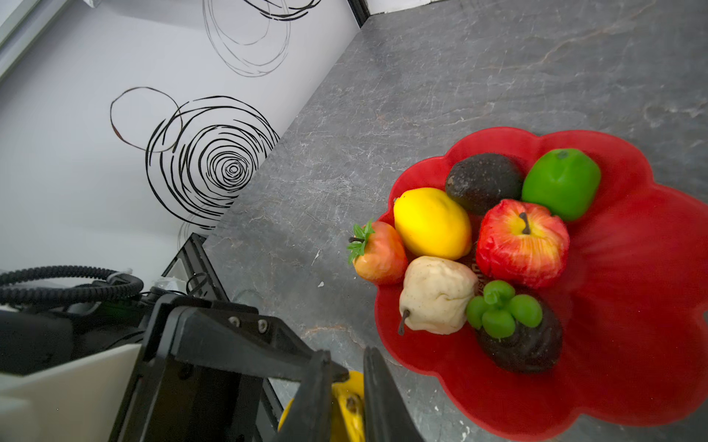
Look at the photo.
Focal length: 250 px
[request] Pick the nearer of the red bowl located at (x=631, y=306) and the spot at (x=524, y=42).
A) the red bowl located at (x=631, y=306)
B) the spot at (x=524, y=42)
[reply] A
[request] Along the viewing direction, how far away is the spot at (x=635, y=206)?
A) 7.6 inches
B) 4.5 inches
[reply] A
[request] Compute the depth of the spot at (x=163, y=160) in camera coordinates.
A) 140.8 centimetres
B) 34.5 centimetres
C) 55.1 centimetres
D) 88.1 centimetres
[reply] C
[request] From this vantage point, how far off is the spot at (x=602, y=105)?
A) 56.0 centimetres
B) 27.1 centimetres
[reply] B
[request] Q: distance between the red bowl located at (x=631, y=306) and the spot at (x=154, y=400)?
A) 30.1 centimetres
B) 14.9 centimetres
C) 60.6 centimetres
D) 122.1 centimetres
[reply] A
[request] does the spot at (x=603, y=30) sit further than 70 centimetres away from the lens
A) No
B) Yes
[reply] A
